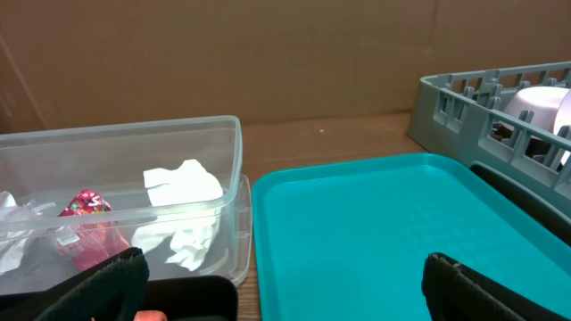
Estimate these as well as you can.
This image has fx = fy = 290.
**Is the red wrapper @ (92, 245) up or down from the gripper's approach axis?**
down

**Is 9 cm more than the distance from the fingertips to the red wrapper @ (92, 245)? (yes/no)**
no

